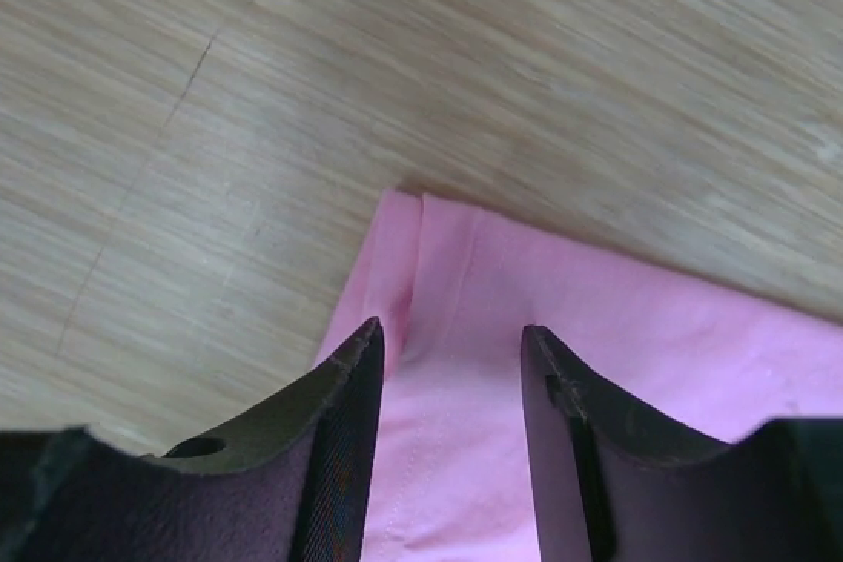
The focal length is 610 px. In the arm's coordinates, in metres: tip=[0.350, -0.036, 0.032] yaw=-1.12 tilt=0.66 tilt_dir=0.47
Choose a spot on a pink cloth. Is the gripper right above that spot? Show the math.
Pink cloth: at (453, 277)
Spot straight below the gripper: (457, 319)
Error right in the image: about -0.001 m
Error up in the image: about 0.012 m
Image right, in the arm's axes = (cos(yaw), sin(yaw)) = (cos(-1.12), sin(-1.12)) = (0.436, -0.900)
Image up, in the arm's axes = (-sin(yaw), cos(yaw)) = (0.900, 0.436)
Move = error right * image right + error up * image up = -0.001 * (0.436, -0.900) + 0.012 * (0.900, 0.436) = (0.010, 0.006) m
Target = tip + move = (0.350, -0.036) + (0.010, 0.006) = (0.360, -0.030) m
Length of the move = sqrt(0.010^2 + 0.006^2) = 0.012 m
Lined up (within 0.02 m)? 0.012 < 0.02, so yes
